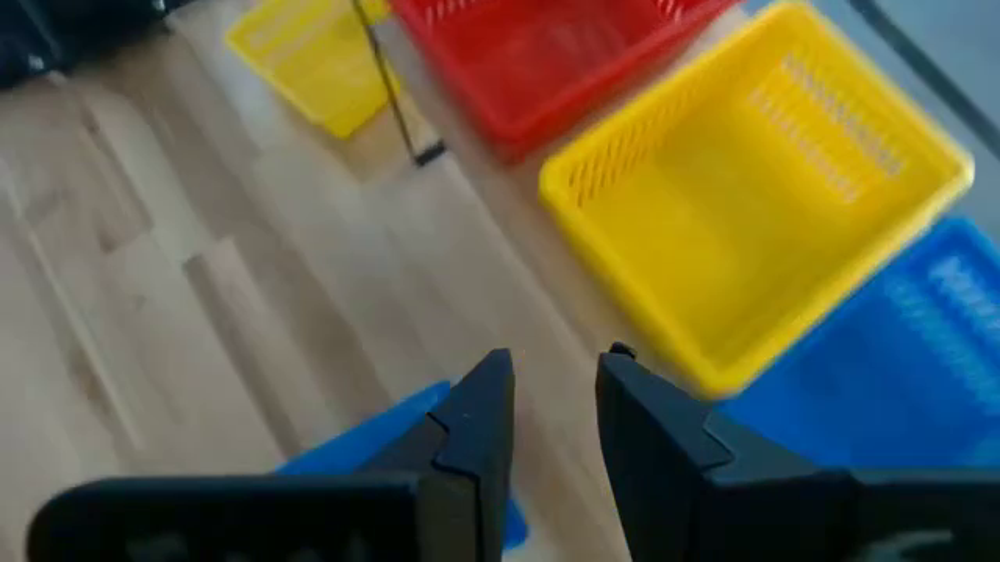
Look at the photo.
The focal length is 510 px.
Side offset from my fingertips to the yellow basket at pixel (750, 188), in centimetres? 11.7 centimetres right to line up with the yellow basket at pixel (750, 188).
vertical distance from gripper axis to the yellow basket at pixel (750, 188) (tool frame), in centimetres? That's 1.0 centimetres up, gripper frame.
